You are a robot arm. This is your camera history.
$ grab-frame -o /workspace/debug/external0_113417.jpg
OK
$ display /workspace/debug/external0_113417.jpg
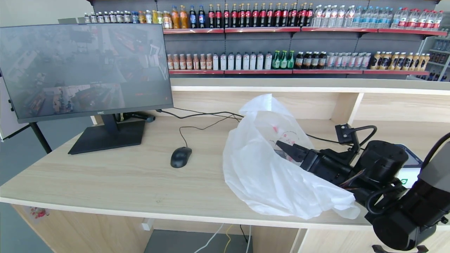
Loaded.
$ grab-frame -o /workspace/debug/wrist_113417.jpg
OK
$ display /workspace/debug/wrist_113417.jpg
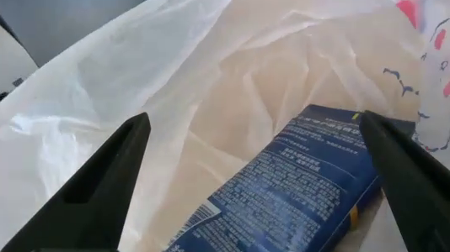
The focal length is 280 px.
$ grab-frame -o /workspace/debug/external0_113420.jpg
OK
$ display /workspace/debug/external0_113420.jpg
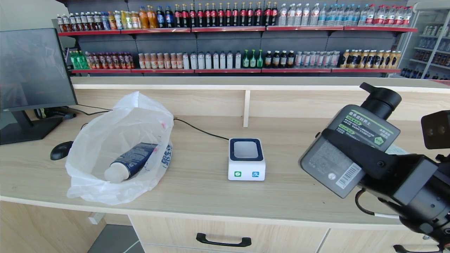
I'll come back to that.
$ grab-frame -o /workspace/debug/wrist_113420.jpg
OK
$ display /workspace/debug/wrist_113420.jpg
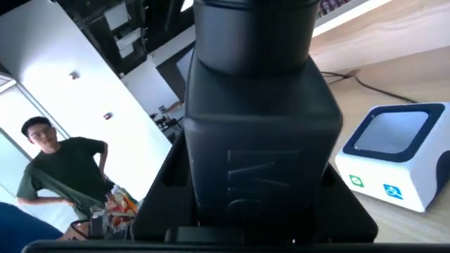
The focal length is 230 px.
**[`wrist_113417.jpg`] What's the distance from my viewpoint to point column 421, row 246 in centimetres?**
7.7

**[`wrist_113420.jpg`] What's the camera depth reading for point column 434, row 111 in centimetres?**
25.1

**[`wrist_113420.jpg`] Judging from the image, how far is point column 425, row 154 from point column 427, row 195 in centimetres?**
4.4

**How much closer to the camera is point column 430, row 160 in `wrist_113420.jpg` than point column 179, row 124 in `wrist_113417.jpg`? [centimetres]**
8.4

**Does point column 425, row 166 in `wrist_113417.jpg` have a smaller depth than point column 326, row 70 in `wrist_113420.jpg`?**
Yes

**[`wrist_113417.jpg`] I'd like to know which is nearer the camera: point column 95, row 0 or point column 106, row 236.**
point column 106, row 236

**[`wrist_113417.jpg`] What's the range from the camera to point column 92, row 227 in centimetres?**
7.0

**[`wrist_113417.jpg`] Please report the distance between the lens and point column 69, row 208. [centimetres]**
7.3

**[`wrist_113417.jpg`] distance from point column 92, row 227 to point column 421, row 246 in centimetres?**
9.2

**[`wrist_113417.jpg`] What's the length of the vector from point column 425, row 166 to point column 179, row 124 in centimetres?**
26.2

